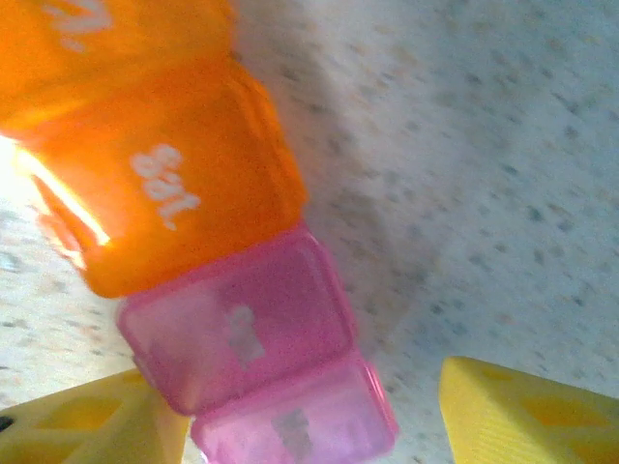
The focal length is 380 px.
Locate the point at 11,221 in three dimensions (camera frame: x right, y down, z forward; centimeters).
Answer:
(-6.4, -0.3, 7.9)

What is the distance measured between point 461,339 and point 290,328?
5.5 cm

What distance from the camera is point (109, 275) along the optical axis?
0.226ft

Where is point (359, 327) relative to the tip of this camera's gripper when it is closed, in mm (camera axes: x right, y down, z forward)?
(11, -11, 7)

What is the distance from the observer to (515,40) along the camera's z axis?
0.270 feet

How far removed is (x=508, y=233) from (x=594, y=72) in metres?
0.042

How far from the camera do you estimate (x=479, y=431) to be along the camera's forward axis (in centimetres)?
7.3

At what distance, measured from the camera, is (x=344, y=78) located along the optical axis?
8.0 cm

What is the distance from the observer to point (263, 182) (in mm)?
69

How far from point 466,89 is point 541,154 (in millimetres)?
26

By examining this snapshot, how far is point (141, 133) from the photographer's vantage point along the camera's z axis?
6.2 centimetres

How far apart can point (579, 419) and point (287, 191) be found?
65mm

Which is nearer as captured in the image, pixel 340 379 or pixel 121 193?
pixel 121 193

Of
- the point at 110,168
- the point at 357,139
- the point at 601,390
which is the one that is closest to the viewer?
the point at 110,168

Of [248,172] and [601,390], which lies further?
[601,390]

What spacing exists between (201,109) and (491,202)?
0.072 meters

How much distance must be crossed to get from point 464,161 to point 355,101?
30mm

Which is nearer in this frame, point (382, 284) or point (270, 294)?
point (270, 294)

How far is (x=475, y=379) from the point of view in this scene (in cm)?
7.6

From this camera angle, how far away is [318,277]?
7.5cm

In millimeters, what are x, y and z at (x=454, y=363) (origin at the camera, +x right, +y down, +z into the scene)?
(32, 29, 85)

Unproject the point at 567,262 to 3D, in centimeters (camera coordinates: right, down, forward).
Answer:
(7.0, 0.7, 10.2)

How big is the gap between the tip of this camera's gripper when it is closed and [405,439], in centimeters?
4.4

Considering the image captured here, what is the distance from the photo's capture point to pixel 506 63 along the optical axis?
3.29 inches

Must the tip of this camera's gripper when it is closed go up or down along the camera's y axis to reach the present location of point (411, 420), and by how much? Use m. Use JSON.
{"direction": "down", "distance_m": 0.020}

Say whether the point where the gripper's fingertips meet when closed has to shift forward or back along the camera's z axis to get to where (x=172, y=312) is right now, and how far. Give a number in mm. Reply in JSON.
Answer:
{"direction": "back", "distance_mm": 21}

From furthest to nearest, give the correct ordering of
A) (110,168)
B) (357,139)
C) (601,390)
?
1. (601,390)
2. (357,139)
3. (110,168)
